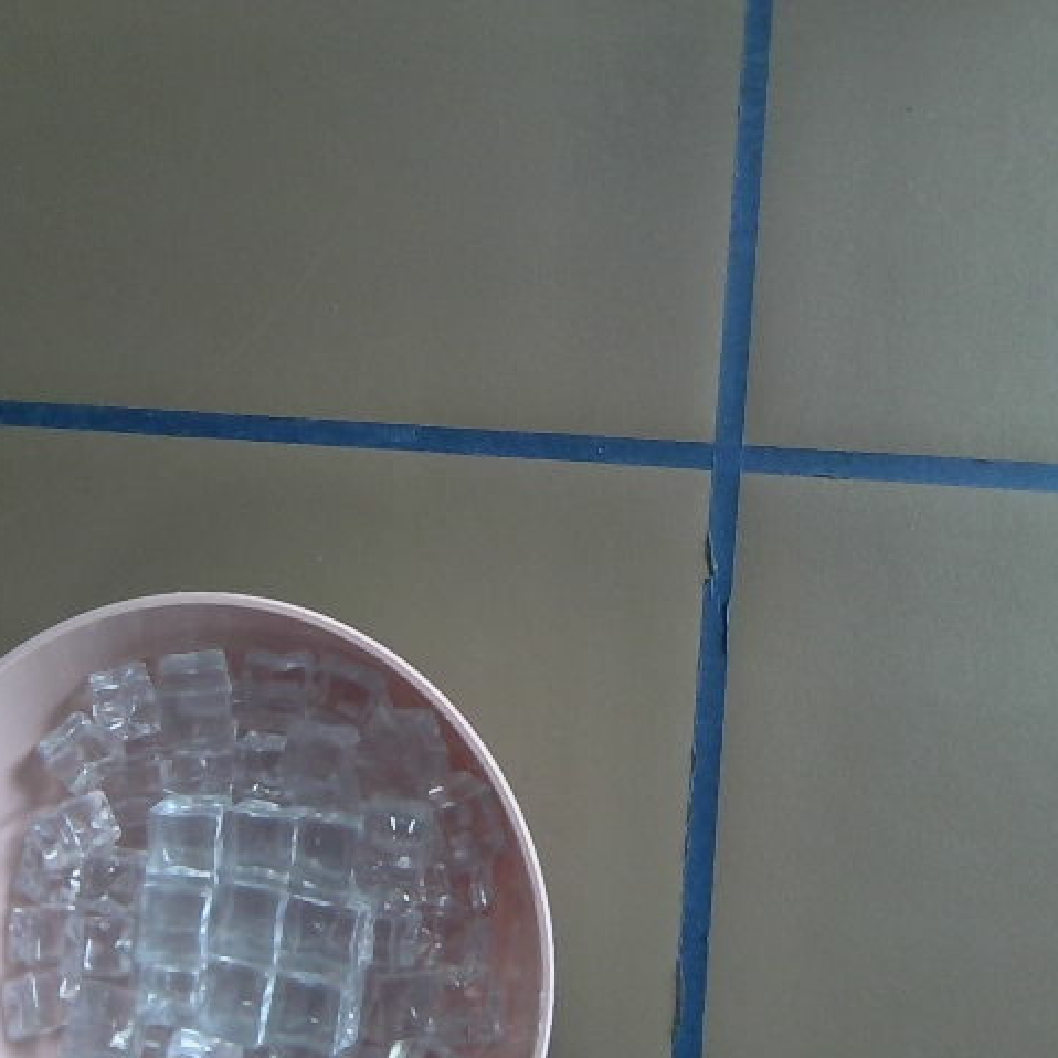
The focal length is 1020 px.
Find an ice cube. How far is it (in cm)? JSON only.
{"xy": [34, 999], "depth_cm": 33.4}
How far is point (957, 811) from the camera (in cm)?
35.7
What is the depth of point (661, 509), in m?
0.377
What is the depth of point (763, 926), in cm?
36.0
